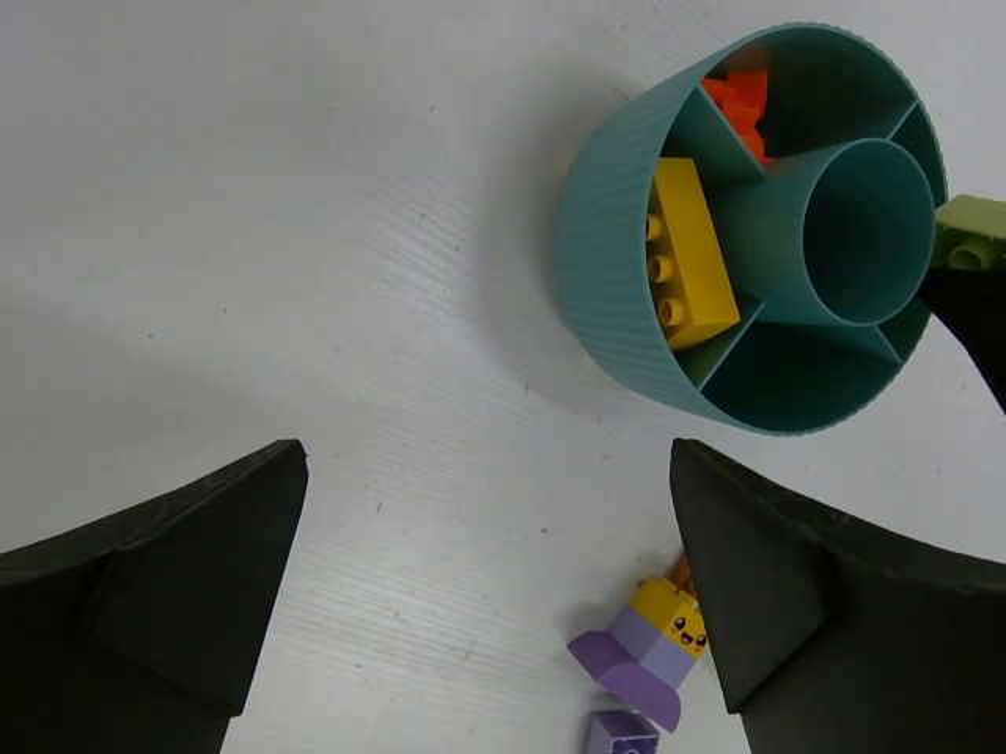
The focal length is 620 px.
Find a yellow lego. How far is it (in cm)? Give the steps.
Location: (693, 294)
Edge pixels: (648, 261), (717, 240)
Apparent size = √((717 − 648)² + (261 − 240)²) = 72 px
Real size ≈ 2.6 cm
Depth = focal length × real size ÷ apparent size = 620 × 2.6 ÷ 72 = 22.4 cm
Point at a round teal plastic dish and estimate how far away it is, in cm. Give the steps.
Location: (826, 228)
Edge pixels: (563, 195), (930, 249)
Apparent size = √((930 − 563)² + (249 − 195)²) = 371 px
Real size ≈ 13.6 cm
Depth = focal length × real size ÷ apparent size = 620 × 13.6 ÷ 371 = 22.7 cm
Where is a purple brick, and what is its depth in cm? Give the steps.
Location: (616, 731)
Edge pixels: (590, 732), (657, 732)
Apparent size = 657 − 590 = 67 px
Real size ≈ 3.6 cm
Depth = focal length × real size ÷ apparent size = 620 × 3.6 ÷ 67 = 33.3 cm
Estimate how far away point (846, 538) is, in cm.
8.5
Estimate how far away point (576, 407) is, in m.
0.31
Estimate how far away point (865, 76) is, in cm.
23.5
